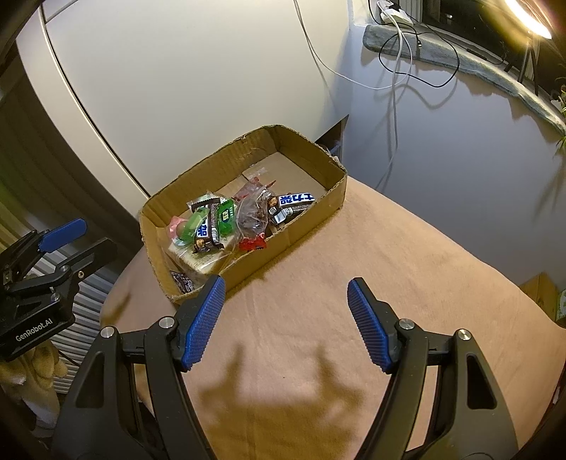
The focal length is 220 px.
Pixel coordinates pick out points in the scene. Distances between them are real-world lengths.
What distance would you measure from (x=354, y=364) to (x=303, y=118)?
507 millimetres

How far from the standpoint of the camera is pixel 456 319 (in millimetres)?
187

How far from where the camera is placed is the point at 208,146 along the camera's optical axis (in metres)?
0.338

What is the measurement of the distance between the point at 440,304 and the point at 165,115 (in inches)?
17.28

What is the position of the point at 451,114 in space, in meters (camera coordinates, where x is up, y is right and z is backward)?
(0.283, 0.436, -0.389)

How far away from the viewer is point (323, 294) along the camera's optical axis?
0.239 meters

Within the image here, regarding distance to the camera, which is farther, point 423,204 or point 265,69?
point 423,204

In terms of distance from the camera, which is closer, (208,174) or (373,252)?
(373,252)

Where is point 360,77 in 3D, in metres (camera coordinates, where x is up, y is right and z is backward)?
(0.431, 0.224, -0.511)

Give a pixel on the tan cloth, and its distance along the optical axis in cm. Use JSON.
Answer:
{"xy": [318, 289], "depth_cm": 24.3}

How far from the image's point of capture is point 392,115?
0.536m

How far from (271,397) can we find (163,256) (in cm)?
22.4

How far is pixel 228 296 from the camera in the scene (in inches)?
9.91

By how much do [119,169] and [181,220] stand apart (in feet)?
0.385

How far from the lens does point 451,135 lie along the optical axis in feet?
1.404

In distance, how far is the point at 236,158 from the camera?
33.3 centimetres

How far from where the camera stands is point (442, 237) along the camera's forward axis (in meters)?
0.251

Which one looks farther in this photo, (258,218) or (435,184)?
(435,184)
